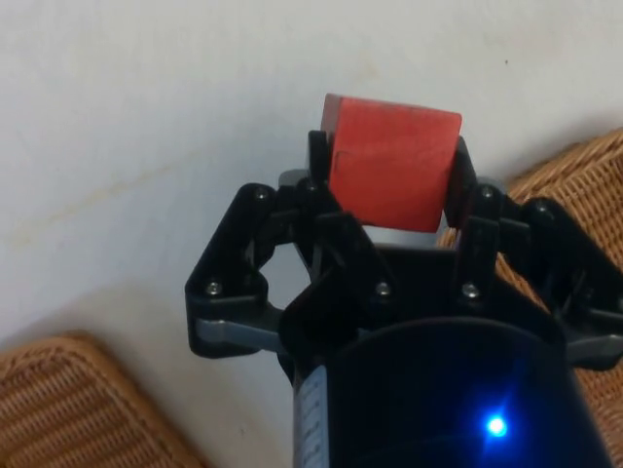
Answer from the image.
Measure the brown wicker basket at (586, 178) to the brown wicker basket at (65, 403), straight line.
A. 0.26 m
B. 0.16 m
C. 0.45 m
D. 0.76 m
C

